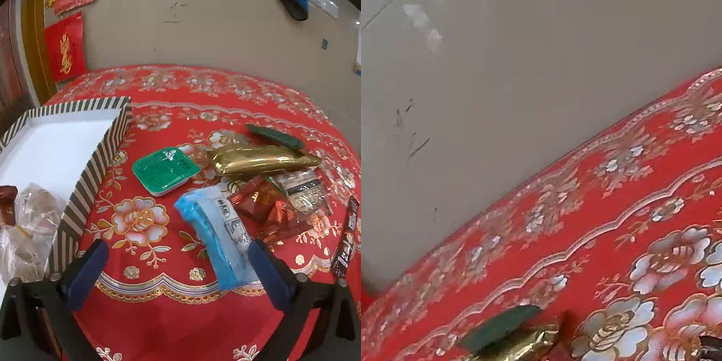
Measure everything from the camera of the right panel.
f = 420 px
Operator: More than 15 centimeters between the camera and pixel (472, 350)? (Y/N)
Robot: Y.
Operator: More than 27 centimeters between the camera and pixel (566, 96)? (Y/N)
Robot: Y.
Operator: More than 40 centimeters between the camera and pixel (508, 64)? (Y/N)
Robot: Y.
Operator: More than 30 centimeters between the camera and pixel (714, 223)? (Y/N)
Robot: N.
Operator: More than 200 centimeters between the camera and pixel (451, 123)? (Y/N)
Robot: N.
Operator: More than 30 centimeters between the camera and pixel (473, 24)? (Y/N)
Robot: Y.
